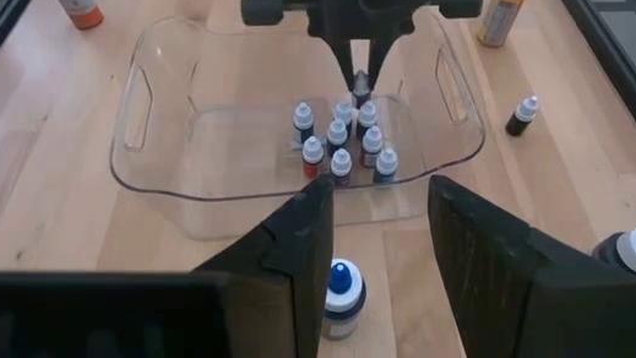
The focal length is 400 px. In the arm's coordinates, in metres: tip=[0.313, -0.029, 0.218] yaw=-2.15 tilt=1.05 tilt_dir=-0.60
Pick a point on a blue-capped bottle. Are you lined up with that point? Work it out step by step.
Blue-capped bottle: pixel (341, 296)
Where the gripper would land if it went straight down: below the image
Offset right in the image ≈ -0.006 m
Offset up in the image ≈ 0.021 m
Image right, in the arm's axes = (cos(yaw), sin(yaw)) = (cos(-2.15), sin(-2.15)) = (-0.547, -0.837)
Image up, in the arm's axes = (-sin(yaw), cos(yaw)) = (0.837, -0.547)
Move = offset right * image right + offset up * image up = -0.006 * (-0.547, -0.837) + 0.021 * (0.837, -0.547) = (0.021, -0.006) m
New position = tip + move = (0.313, -0.029) + (0.021, -0.006) = (0.334, -0.035) m
Distance to move = sqrt(0.021^2 + (-0.006)^2) = 0.022 m
Lined up (within 0.02 m)? 0.022 >= 0.02, so no
